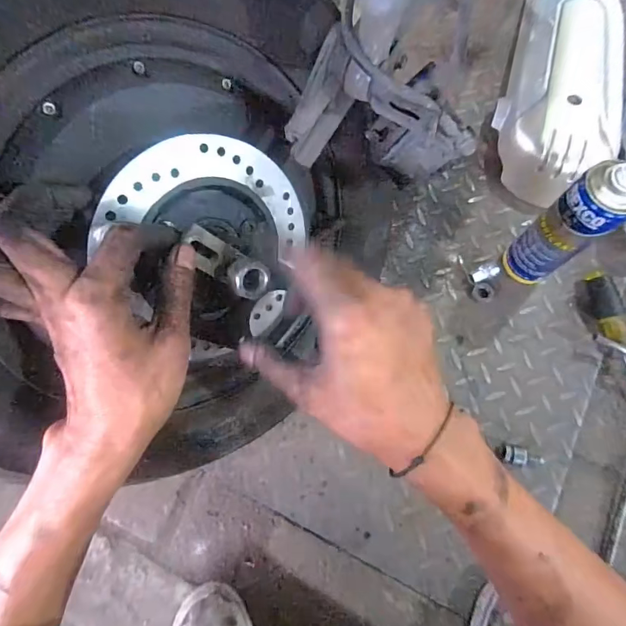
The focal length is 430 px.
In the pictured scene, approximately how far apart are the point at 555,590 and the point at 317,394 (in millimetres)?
175

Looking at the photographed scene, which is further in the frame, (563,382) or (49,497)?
(563,382)

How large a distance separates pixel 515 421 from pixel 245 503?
1.181ft

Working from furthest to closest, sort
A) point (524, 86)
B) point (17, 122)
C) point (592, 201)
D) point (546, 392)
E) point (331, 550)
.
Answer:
point (524, 86) → point (546, 392) → point (331, 550) → point (592, 201) → point (17, 122)

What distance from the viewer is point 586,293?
0.59m

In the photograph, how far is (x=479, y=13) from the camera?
28.81 inches

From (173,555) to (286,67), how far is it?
0.54 meters

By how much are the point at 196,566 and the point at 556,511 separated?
1.438ft

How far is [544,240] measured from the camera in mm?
514

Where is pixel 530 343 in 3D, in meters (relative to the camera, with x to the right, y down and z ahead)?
(0.297, 0.042, 0.581)

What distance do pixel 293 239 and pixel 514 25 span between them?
0.66 metres

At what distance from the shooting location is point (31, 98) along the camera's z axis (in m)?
0.28

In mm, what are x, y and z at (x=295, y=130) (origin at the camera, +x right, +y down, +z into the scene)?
(-13, -141, 328)

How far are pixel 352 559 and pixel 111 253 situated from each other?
1.496ft

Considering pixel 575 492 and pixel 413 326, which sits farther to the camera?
pixel 575 492

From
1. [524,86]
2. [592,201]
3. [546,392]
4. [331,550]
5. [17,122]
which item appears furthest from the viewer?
[524,86]

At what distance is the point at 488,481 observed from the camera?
0.25m

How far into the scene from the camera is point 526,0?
2.403ft

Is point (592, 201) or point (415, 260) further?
point (415, 260)

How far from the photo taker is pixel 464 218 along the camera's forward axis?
25.17 inches

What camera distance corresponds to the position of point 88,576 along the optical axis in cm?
50.1

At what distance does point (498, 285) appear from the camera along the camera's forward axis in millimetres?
595

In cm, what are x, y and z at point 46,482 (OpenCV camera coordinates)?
(-15.3, 9.7, 24.7)
